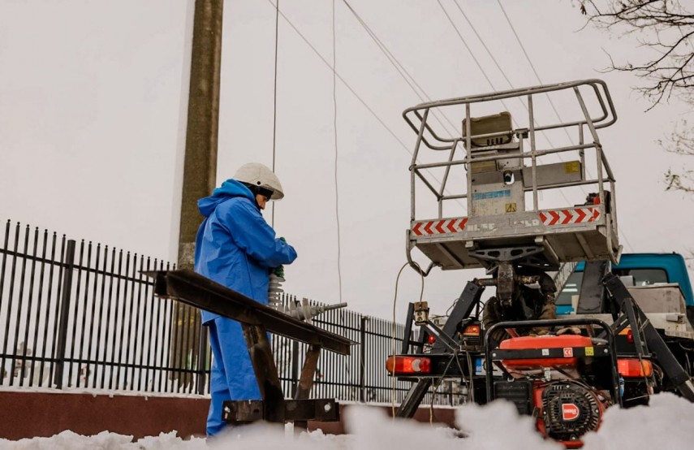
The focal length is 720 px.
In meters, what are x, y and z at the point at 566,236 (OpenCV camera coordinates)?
(2.04, 0.11, 6.73)

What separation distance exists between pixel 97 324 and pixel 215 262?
3315mm

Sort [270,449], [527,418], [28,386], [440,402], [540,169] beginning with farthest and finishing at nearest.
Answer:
[440,402] → [540,169] → [28,386] → [527,418] → [270,449]

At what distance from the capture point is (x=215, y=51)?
35.4ft

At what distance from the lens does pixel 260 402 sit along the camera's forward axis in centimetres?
359

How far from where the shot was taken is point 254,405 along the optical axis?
3580 millimetres

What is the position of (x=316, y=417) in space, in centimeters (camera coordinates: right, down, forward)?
(-17, 108, 407)

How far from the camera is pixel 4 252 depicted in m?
6.57

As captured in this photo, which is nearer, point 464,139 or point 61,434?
point 61,434

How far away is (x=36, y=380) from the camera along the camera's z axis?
22.8 feet

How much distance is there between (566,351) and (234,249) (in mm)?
2416

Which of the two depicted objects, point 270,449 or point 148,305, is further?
point 148,305

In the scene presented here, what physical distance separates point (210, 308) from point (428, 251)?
4.43 meters

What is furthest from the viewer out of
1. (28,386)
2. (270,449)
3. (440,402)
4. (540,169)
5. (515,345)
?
(440,402)

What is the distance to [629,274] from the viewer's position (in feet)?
35.0

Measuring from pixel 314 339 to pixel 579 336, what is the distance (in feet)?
6.46

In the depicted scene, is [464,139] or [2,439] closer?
[2,439]

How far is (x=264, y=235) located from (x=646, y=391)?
10.8 ft

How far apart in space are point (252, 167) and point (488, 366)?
7.44 ft

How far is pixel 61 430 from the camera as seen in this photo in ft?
21.2

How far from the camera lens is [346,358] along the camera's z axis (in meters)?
12.6

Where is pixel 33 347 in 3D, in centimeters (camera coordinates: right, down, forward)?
(-291, 114, 674)

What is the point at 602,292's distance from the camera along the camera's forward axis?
290 inches
